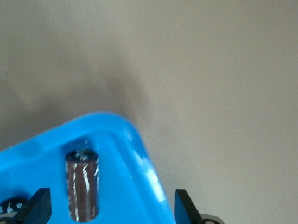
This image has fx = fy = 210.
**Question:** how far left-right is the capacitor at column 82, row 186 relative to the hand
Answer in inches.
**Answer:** Left 1.0 inches.

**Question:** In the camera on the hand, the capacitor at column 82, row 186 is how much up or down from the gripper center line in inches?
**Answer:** Up 0.3 inches.

